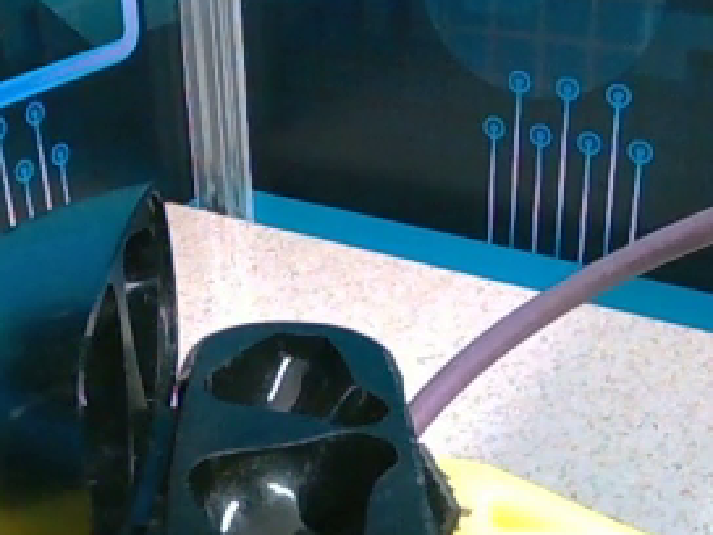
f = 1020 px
[request] Which is at less depth: the spot at pixel x=79, y=161 or the spot at pixel x=161, y=512?
[reply] the spot at pixel x=161, y=512
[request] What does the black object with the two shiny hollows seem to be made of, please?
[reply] It looks like black plastic.
[request] Distance from camera: which is greater, the point near x=294, y=523 or the spot at pixel x=536, y=447?
[reply] That's the spot at pixel x=536, y=447.
[request] Could you estimate how far the spot at pixel x=258, y=74 is from the camera in inches? Round it.
[reply] I'd say 34 inches.
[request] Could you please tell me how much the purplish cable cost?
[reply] Sorry, the photo can't show its price.
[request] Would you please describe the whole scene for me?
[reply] Dark, glossy black parts fill the lower left of the view, resting over a pale speckled surface with a patch of yellow at the bottom. A purplish cable or tube curves in from the right. Behind it all are dark panels decorated with blue circuit-like lines and circles, with a silvery vertical strip between them.
